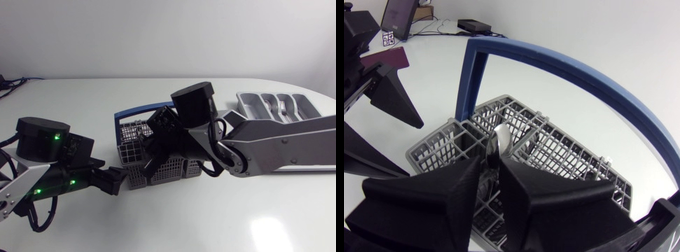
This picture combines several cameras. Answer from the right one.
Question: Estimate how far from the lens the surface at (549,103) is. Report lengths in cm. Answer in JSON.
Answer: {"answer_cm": 44.6}

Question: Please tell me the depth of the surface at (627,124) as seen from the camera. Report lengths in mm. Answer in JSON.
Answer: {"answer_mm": 507}

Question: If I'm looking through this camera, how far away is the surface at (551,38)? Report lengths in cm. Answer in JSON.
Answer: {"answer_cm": 63.2}

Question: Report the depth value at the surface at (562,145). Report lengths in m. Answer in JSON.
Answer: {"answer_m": 0.171}

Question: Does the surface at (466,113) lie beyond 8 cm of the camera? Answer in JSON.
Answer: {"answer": true}

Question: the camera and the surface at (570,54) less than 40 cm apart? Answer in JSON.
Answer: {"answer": false}

